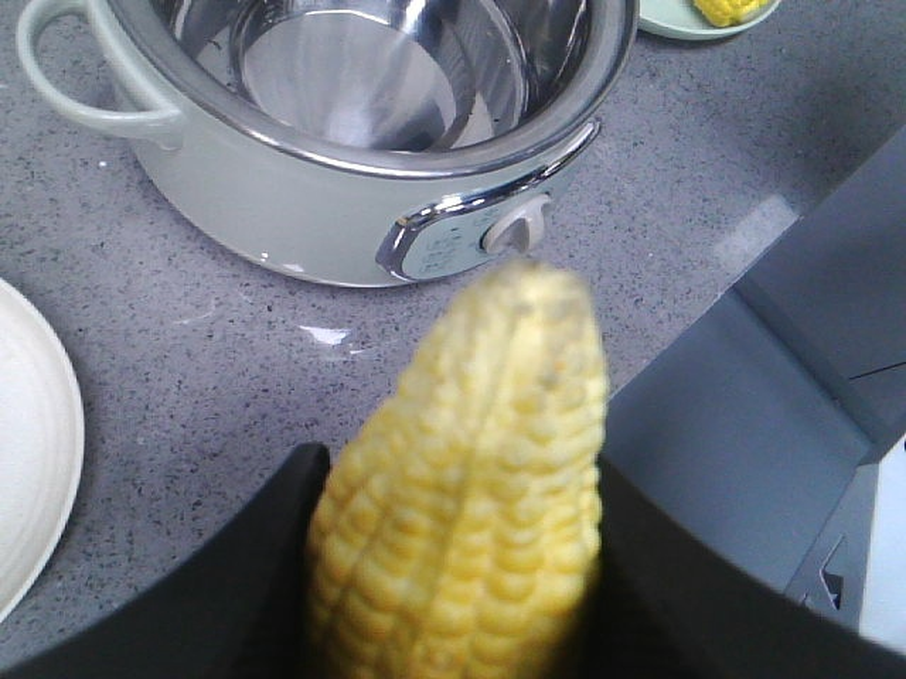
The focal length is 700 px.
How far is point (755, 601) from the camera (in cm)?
7.2
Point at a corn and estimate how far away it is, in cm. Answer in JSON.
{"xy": [450, 573], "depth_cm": 8.1}
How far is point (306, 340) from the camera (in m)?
0.373
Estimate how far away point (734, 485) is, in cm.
138.2
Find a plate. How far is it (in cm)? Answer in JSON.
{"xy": [43, 420], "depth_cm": 31.8}
